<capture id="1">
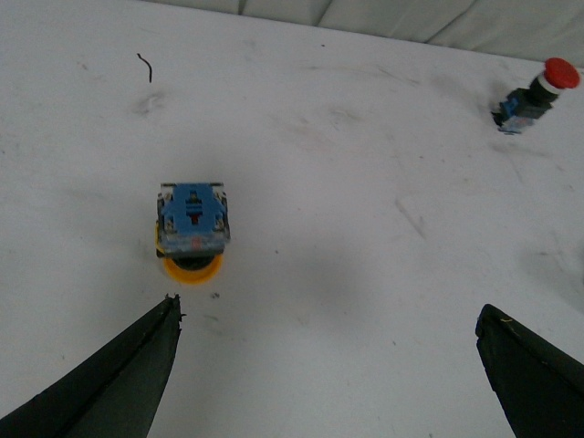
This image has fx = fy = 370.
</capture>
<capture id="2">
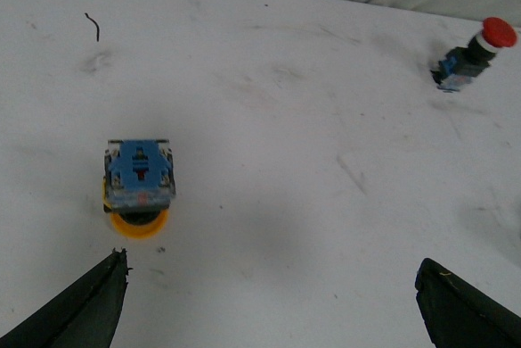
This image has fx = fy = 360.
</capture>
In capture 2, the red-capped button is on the right.
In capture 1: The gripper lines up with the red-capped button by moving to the right.
